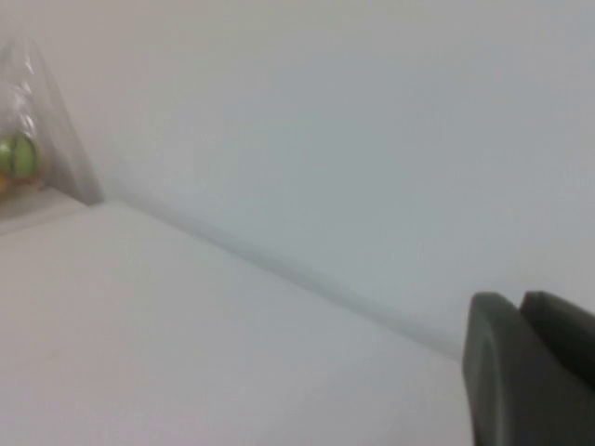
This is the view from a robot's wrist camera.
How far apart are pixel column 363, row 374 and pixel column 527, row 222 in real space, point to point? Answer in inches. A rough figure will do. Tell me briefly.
As the crow flies, pixel column 363, row 374 to pixel column 527, row 222 is 8 inches.
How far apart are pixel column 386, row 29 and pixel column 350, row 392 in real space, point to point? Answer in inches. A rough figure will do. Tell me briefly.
As the crow flies, pixel column 386, row 29 to pixel column 350, row 392 is 13 inches.
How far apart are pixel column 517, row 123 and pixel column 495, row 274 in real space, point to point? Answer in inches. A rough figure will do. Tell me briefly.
As the crow flies, pixel column 517, row 123 to pixel column 495, row 274 is 6 inches.
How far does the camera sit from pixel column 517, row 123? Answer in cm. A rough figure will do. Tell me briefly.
From the lens, pixel column 517, row 123 is about 46 centimetres away.
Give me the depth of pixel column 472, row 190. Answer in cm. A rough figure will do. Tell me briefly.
Seen from the camera, pixel column 472, row 190 lies at a depth of 50 centimetres.
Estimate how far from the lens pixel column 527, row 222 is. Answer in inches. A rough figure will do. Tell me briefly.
Seen from the camera, pixel column 527, row 222 lies at a depth of 19 inches.
